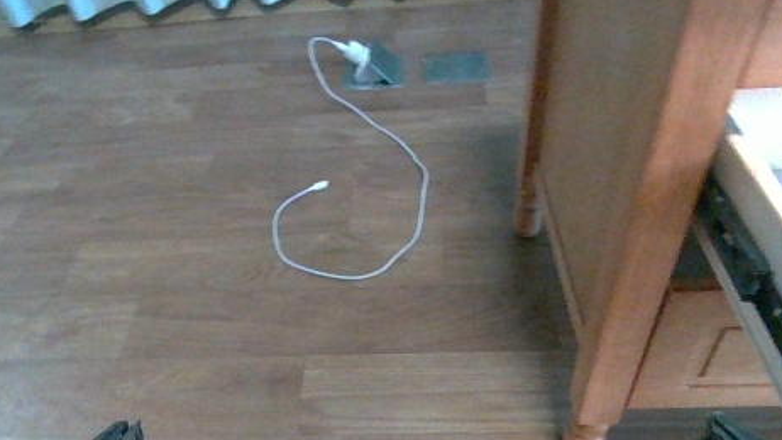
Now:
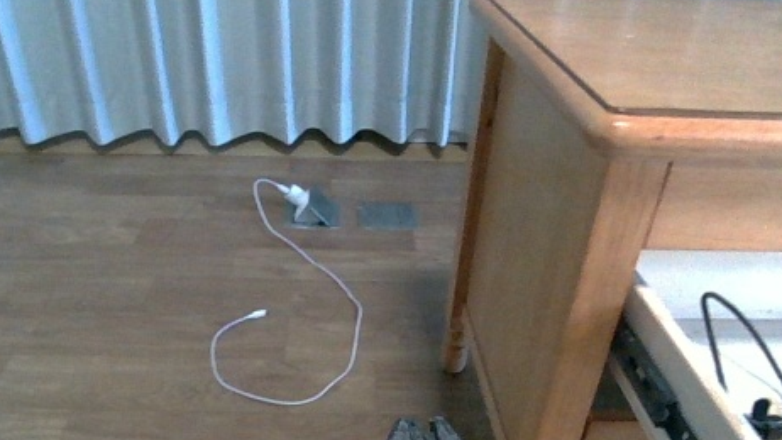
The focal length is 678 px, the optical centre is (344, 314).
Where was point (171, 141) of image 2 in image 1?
[222, 3]
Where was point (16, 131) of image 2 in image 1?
[65, 8]
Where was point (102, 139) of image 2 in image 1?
[151, 8]
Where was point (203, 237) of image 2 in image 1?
[261, 107]
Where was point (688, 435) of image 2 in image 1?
[780, 311]
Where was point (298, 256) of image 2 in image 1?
[360, 120]
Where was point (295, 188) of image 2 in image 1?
[354, 45]
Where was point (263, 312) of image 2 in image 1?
[325, 183]
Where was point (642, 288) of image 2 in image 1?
[735, 137]
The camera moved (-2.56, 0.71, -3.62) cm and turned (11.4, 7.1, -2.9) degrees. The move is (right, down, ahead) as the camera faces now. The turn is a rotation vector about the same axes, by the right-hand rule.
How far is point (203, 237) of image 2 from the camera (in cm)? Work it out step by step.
Same point in image 1: (261, 107)
Lens distortion: small
Without the rotation = (261, 107) rotated by (-11.4, -7.1, 2.9) degrees = (186, 239)
Disparity in x = 186 - 203 = -17 px
Pixels from centre = 186 - 344 = -158 px
Depth = (focal length * move right - pixels from centre * move ahead) / disparity = (678 * (-2.56) - (-158) * (-3.62)) / (-17) = (-1735.68 - 571.96) / (-17) = -2307.64 / (-17) = 135.7 cm
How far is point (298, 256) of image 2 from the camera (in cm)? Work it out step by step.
Same point in image 1: (360, 120)
Lens distortion: small
Without the rotation = (360, 120) rotated by (-11.4, -7.1, 2.9) degrees = (283, 258)
Disparity in x = 283 - 298 = -15 px
Pixels from centre = 283 - 344 = -61 px
Depth = (focal length * move right - pixels from centre * move ahead) / disparity = (678 * (-2.56) - (-61) * (-3.62)) / (-15) = (-1735.68 - 220.82) / (-15) = -1956.5 / (-15) = 130.4 cm
